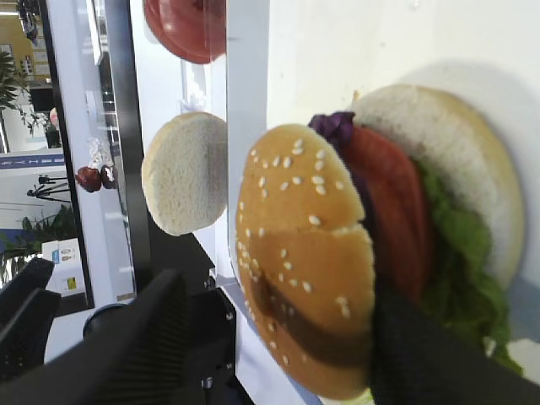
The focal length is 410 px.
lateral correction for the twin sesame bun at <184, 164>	left
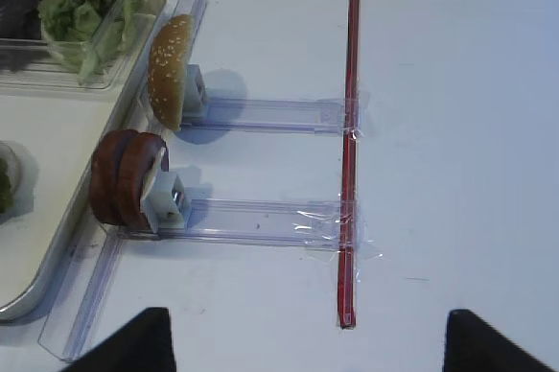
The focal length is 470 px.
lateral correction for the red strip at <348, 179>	right
